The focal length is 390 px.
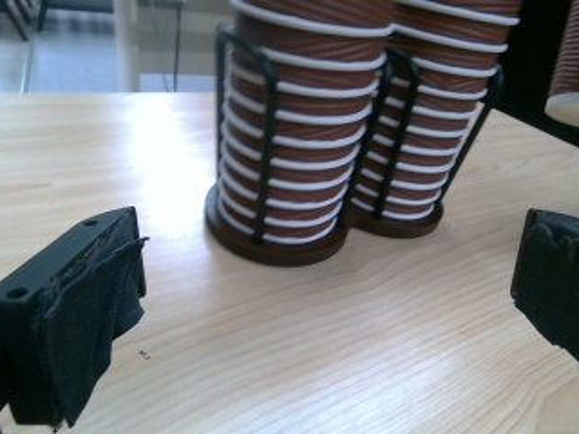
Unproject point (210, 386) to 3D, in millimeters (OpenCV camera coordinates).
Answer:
(-37, 79, 182)

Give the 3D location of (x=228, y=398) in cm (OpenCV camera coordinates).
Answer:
(-2.8, 8.3, 17.8)

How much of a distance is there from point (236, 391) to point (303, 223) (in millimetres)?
108

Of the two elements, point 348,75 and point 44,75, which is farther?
point 44,75

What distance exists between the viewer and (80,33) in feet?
10.218

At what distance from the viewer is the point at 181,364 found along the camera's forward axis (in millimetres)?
189

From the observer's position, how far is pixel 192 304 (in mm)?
220

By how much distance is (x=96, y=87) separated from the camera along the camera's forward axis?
222.4cm

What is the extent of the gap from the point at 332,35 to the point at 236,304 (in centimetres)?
15.0

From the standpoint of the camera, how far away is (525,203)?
39.4 cm

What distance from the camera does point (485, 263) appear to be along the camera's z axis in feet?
0.974

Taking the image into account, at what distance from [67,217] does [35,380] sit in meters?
0.232

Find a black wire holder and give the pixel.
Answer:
(266,136)

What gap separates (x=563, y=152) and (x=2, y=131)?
0.670 meters

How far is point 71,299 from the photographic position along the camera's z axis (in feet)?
0.211

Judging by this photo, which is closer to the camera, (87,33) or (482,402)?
(482,402)

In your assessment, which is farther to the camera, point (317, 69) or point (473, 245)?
point (473, 245)

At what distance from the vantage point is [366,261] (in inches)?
10.90
